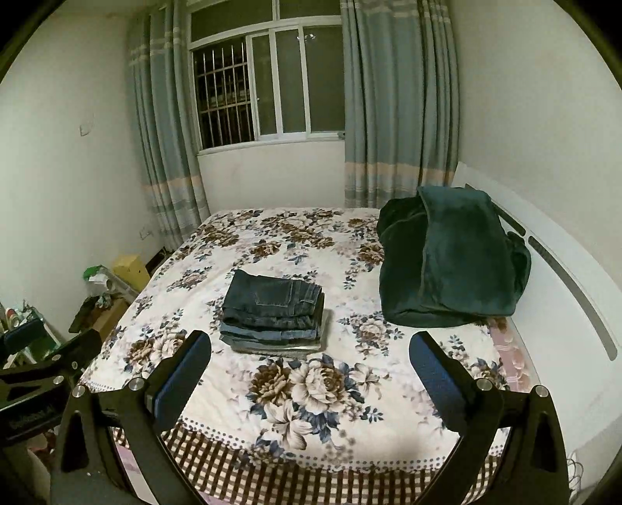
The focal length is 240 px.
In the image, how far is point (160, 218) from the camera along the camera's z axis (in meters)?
1.54

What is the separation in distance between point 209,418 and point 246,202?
1349 mm

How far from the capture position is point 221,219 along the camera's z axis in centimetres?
130.2

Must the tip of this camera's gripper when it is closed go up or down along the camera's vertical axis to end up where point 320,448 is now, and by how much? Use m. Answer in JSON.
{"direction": "down", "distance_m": 0.333}

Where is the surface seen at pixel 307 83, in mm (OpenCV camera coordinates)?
(-5, -1050, 1111)

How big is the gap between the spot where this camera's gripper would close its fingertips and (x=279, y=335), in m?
0.40

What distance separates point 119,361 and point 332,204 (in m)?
1.35

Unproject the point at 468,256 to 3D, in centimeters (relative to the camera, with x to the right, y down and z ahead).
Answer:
(44.1, -1.9, 55.6)

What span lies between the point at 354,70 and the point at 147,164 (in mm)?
1435

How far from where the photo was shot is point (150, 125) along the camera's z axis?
113.3cm

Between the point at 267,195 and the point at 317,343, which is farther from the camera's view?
the point at 267,195

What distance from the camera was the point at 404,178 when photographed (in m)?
1.24

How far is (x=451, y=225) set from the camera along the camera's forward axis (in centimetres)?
62.2

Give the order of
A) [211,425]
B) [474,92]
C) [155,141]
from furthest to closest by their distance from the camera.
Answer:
[155,141], [474,92], [211,425]

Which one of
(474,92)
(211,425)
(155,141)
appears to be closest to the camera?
(211,425)

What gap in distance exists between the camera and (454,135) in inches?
39.95

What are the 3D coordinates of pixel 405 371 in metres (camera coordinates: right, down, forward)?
(0.235, 0.262, 0.509)

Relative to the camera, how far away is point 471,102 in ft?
2.71

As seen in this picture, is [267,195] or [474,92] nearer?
[474,92]

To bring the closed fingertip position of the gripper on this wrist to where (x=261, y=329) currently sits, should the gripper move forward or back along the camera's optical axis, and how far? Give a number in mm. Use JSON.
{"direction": "forward", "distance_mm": 381}

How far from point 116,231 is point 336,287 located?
1.46m

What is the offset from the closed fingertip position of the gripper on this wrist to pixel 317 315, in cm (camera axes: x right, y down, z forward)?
(1.9, 8.2, 41.4)

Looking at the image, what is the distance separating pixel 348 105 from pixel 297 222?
2.278 feet

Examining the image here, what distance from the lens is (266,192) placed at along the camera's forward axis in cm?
146.5

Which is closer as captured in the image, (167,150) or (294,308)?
(294,308)

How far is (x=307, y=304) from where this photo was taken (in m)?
0.50

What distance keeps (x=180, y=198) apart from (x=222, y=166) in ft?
1.24
